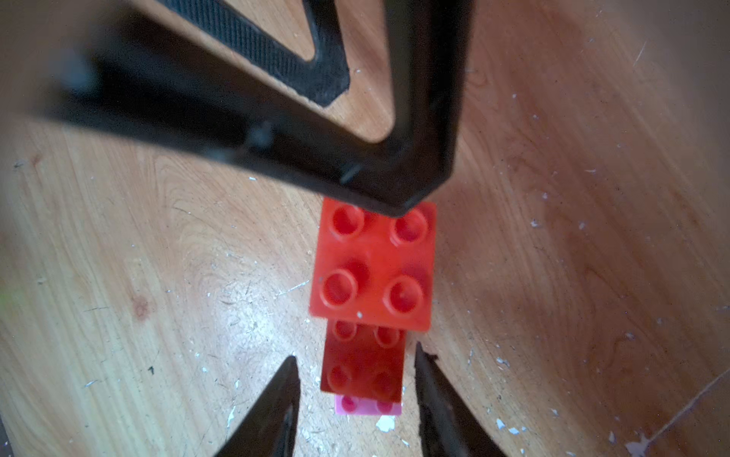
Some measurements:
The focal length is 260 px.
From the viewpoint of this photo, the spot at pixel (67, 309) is 18 centimeters away.
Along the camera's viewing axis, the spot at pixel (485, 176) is 16 centimeters out.
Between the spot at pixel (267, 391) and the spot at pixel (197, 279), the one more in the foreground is the spot at pixel (267, 391).
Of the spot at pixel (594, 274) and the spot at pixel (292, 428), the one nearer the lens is the spot at pixel (292, 428).
